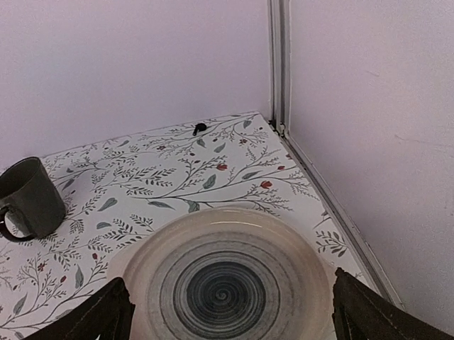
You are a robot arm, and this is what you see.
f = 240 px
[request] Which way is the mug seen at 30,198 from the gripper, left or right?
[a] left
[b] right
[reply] [a] left
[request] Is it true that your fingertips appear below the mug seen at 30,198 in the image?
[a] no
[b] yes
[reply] [b] yes
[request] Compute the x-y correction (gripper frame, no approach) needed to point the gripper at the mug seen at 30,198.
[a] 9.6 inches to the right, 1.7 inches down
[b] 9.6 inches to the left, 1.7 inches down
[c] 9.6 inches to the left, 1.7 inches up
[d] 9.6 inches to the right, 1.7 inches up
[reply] [b] 9.6 inches to the left, 1.7 inches down
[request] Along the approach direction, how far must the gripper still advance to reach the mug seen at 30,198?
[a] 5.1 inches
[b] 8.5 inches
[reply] [a] 5.1 inches
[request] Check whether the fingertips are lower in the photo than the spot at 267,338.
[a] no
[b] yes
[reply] [a] no
